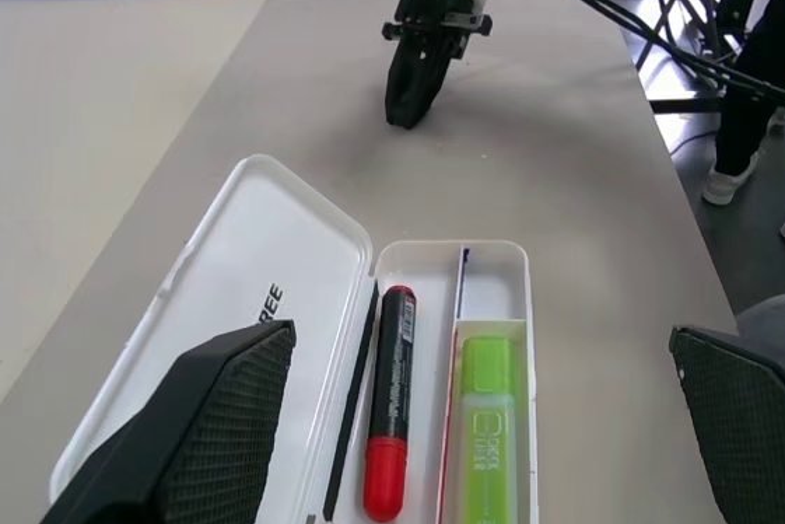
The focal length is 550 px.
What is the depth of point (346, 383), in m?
0.258
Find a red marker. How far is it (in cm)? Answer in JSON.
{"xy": [388, 404], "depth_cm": 24.6}
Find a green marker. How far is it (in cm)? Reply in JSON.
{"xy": [487, 472], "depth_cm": 22.9}
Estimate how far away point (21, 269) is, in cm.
35.4
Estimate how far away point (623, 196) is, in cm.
35.6
